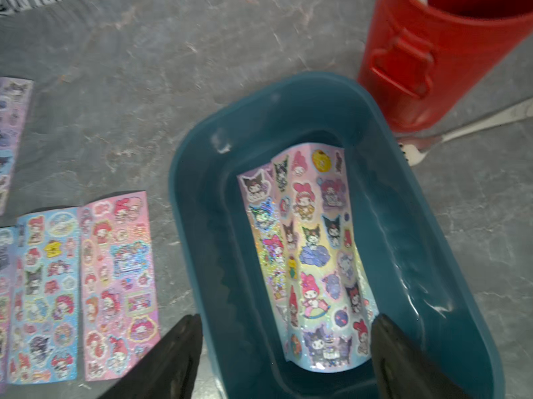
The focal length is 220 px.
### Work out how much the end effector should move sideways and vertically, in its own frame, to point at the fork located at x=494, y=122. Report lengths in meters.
0.188 to the right, 0.056 up

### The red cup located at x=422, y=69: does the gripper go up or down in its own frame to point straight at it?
up

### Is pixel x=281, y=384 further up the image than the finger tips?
no

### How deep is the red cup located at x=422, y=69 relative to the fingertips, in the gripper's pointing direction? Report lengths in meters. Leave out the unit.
0.089

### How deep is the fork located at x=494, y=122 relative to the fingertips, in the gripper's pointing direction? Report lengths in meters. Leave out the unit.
0.149

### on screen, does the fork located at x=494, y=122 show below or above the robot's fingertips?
above

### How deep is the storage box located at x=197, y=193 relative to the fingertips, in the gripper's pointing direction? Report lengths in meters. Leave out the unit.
0.113

